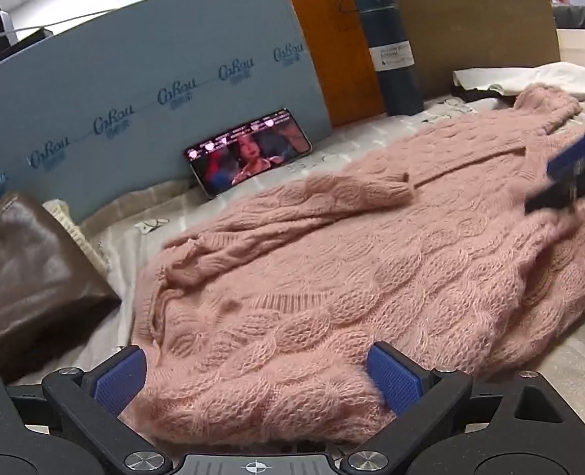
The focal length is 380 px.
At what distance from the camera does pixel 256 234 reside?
26.7 cm

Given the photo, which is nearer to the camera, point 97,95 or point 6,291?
point 6,291

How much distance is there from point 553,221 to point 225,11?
45.7 centimetres

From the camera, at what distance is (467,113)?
0.403m

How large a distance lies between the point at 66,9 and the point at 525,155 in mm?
4183

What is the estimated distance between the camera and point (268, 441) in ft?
0.396

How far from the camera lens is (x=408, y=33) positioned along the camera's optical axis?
58.3 cm

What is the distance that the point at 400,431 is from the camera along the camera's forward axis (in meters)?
0.069

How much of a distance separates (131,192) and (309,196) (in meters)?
0.248

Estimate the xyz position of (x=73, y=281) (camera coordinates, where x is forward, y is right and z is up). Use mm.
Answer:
(251, -164, -32)

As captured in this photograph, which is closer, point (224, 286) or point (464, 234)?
point (464, 234)

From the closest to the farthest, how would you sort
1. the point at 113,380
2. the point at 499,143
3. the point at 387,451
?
the point at 387,451 < the point at 113,380 < the point at 499,143

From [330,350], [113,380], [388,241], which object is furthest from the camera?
[388,241]

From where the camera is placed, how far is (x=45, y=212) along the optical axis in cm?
31.1

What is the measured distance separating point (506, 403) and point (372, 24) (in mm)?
560

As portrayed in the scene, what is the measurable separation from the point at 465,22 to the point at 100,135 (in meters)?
0.652

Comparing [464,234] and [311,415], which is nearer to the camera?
[311,415]

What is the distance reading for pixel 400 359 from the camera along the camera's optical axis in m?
0.114

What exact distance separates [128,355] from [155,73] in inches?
15.76

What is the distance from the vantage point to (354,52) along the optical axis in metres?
0.561

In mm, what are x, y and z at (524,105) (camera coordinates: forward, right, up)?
(389, 290, 165)

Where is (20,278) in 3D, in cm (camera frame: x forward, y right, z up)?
(24.7, -21.6, -3.1)

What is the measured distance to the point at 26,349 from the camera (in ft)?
0.692
